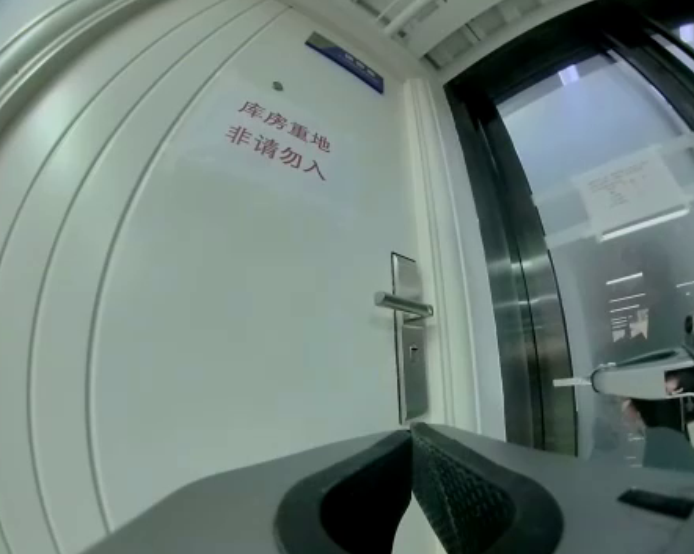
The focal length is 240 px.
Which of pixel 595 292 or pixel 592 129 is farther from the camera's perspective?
pixel 592 129

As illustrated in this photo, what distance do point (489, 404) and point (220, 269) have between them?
0.636 metres

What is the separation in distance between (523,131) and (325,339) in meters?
1.163

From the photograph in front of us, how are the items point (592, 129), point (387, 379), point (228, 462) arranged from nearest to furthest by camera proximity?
point (228, 462) < point (387, 379) < point (592, 129)

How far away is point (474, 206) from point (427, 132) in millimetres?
308

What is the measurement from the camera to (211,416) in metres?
0.239

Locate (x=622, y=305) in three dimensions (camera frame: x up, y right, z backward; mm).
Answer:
(-48, 757, -380)

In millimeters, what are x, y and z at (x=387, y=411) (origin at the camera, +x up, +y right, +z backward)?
(-228, 60, -356)

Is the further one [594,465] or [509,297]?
[509,297]

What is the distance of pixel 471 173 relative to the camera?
839 millimetres

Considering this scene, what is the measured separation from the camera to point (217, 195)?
13.10 inches

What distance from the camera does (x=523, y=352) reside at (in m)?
0.513

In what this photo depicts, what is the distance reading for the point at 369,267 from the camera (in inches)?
17.43

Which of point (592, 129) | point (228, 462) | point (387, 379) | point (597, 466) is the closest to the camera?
point (597, 466)

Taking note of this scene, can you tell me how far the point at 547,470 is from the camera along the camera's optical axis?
0.041 metres

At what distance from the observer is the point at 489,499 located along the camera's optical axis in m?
0.043

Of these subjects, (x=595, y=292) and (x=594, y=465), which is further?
(x=595, y=292)

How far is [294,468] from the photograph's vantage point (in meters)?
0.068

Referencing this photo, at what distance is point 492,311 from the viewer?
0.615 metres

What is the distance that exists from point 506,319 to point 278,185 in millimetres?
669

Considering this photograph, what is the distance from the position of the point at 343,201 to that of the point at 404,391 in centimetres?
37.2

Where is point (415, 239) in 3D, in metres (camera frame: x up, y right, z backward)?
(0.093, 0.158, -0.547)

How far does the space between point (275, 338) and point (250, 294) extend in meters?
0.066
